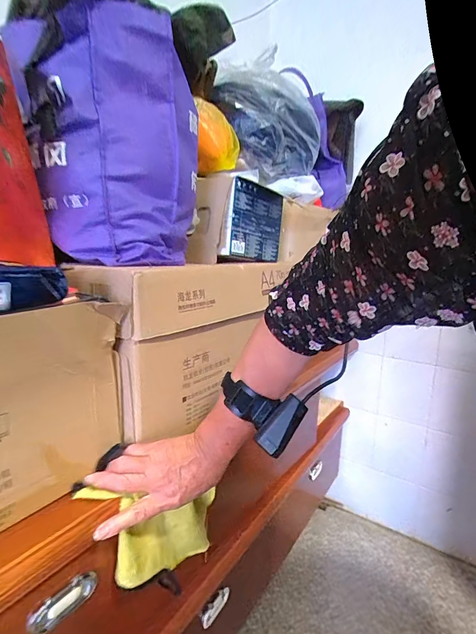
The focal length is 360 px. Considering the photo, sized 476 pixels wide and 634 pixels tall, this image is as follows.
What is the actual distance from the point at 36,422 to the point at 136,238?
255 millimetres

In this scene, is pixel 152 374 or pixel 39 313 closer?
pixel 39 313

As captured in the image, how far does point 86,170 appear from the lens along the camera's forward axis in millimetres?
457

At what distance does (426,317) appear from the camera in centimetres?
25.9

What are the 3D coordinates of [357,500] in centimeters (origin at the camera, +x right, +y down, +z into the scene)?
(40.6, 62.3, 121.5)

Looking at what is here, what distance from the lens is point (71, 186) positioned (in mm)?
461

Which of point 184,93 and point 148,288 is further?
point 184,93

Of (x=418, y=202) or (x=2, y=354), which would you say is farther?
(x=2, y=354)

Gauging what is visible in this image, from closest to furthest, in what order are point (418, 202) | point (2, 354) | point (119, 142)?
1. point (418, 202)
2. point (2, 354)
3. point (119, 142)

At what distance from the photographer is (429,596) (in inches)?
38.21

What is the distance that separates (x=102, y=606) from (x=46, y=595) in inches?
3.67

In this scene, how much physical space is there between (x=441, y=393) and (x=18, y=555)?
1026mm

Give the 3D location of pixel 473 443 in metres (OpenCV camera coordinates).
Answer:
(0.667, 0.357, 1.011)

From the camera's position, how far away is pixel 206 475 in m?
0.426

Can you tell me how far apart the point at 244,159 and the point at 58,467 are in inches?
25.33

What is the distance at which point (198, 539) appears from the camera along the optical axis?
20.24 inches

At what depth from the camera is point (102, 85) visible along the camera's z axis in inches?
18.74

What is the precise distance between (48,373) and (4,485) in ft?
0.375

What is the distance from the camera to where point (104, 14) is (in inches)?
16.99

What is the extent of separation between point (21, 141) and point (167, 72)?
8.72 inches

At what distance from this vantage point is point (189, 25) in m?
0.516

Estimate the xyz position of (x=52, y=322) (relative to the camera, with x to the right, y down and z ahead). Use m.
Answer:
(-0.182, 0.005, 0.352)

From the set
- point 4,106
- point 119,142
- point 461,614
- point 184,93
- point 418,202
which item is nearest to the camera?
point 418,202
